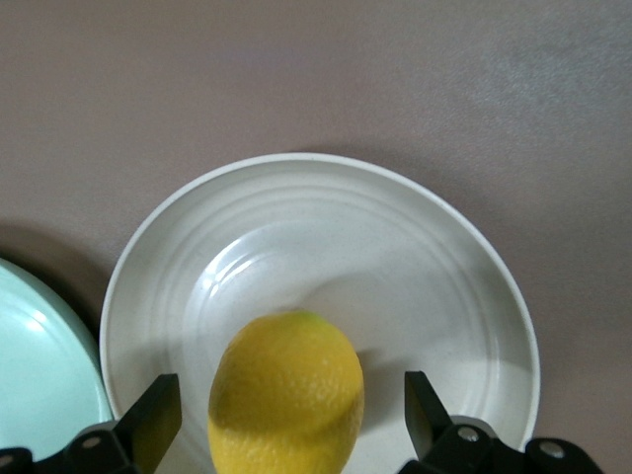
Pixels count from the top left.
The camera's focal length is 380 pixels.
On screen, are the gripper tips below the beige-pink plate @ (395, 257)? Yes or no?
Yes.
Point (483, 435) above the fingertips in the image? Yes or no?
No.
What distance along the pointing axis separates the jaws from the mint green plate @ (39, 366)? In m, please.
Roughly 0.05m.
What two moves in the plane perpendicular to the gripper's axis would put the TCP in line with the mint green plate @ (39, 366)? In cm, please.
It's 15cm to the left and 2cm down in the gripper's frame.
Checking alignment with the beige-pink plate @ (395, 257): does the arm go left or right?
The beige-pink plate @ (395, 257)? right.
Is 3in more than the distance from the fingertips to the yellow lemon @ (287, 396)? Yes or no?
yes
